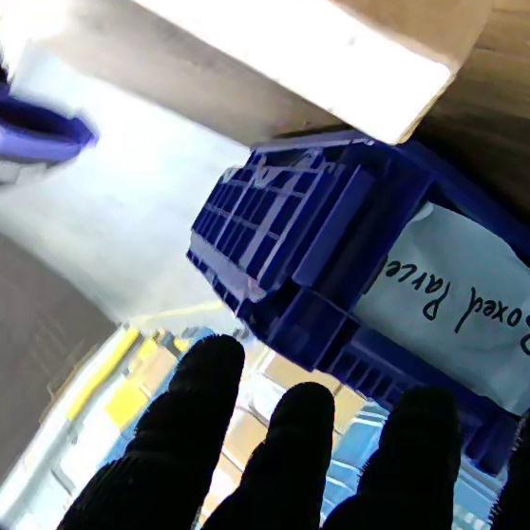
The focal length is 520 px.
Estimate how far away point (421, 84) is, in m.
0.14
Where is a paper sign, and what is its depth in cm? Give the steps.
Pixel: (479, 312)
Opposite edges: (437, 367), (505, 243)
Size in the image = sqrt((505 - 437)^2 + (367 - 243)^2) = 141 px
Physical size: about 8.5 cm
Distance from the camera = focal length * physical size / size in the image = 520 * 8.5 / 141 = 31.3 cm
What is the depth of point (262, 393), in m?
0.60
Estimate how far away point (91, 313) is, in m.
0.80
